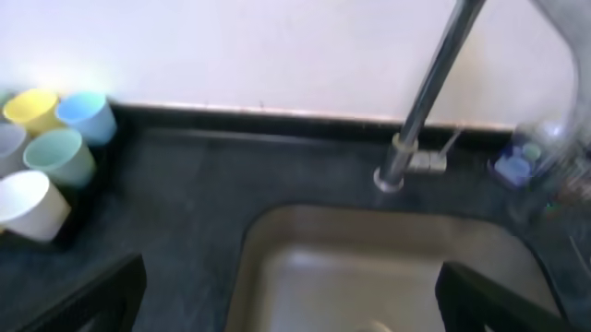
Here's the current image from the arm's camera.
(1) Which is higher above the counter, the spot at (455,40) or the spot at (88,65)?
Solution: The spot at (455,40) is higher.
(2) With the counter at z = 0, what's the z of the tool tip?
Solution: The tips are 310 millimetres up.
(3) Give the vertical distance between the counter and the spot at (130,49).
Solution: Its height is 148 millimetres.
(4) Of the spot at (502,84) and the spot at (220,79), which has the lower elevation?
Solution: It's the spot at (220,79).
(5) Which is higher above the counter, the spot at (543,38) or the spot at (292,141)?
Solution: It's the spot at (543,38).
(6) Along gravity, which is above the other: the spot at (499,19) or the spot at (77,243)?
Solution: The spot at (499,19) is higher.
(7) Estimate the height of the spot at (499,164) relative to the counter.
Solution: Its height is 23 millimetres.
